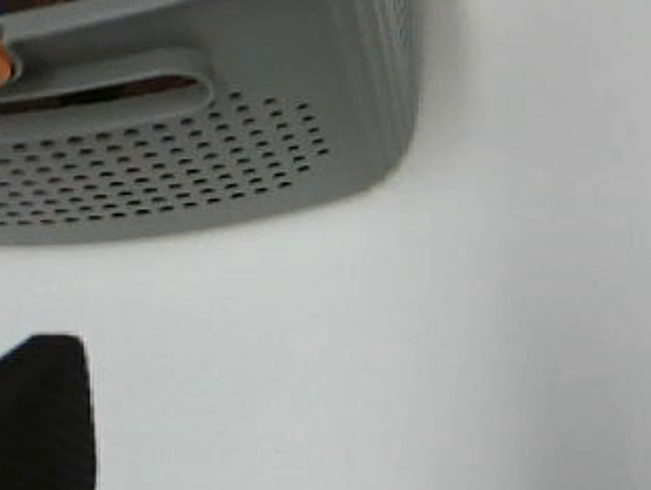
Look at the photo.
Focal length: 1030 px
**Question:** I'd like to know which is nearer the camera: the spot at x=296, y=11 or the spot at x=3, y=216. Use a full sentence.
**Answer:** Of the spot at x=296, y=11 and the spot at x=3, y=216, the shallower in depth is the spot at x=296, y=11.

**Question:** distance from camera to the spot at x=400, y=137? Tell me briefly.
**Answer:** The spot at x=400, y=137 is at a depth of 0.46m.

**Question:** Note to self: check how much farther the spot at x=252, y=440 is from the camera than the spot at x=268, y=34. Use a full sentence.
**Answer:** Relative to the camera, the spot at x=252, y=440 is deeper than the spot at x=268, y=34 by 0.11m.

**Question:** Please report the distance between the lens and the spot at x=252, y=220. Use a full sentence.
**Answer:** The z-distance from the camera to the spot at x=252, y=220 is 0.48m.

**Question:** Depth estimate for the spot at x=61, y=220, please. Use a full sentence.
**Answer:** The estimated depth of the spot at x=61, y=220 from the camera is 0.46m.

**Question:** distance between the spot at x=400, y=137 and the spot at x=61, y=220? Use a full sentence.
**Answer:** The distance of the spot at x=400, y=137 from the spot at x=61, y=220 is about 0.15m.

